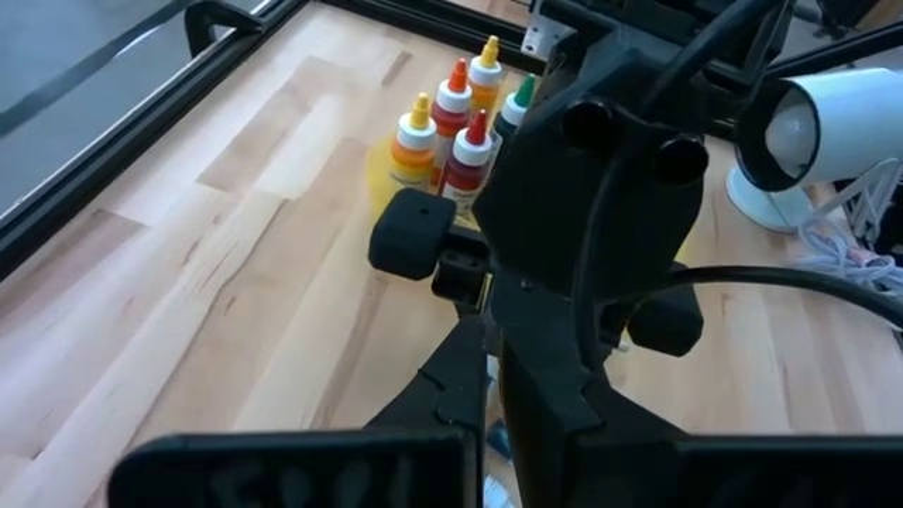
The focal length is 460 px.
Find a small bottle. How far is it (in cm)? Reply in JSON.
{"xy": [415, 138], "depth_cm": 33.2}
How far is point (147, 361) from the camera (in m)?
0.294
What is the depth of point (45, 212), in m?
0.323
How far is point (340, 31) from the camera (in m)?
0.556
